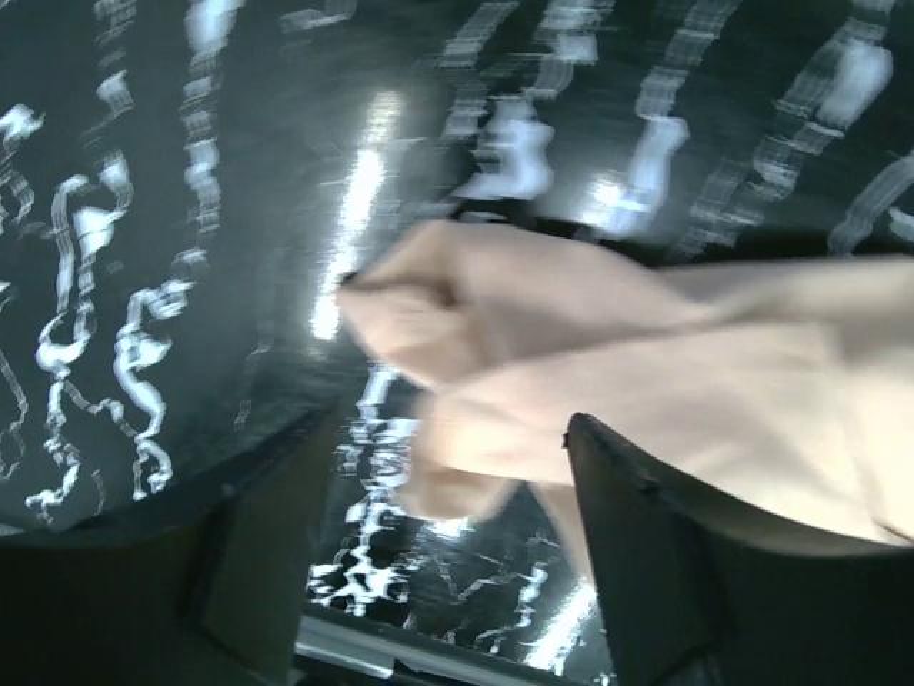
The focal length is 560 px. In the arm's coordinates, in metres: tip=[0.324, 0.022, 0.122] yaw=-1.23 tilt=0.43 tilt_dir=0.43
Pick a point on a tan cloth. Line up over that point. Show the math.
Tan cloth: pixel (763, 378)
Where the gripper would land: (463, 303)
Gap right in the image ≈ 0.112 m
Gap up in the image ≈ -0.014 m
Image right, in the arm's axes = (cos(yaw), sin(yaw)) = (cos(-1.23), sin(-1.23)) = (0.334, -0.942)
Image up, in the arm's axes = (-sin(yaw), cos(yaw)) = (0.942, 0.334)
Move = gap right * image right + gap up * image up = 0.112 * (0.334, -0.942) + (-0.014) * (0.942, 0.334) = (0.024, -0.110) m
Goal = tip + move = (0.324, 0.022) + (0.024, -0.110) = (0.348, -0.088) m
Distance to move = sqrt(0.024^2 + (-0.110)^2) = 0.113 m
Lined up to begin with (within 0.02 m)? 0.113 >= 0.02, so no
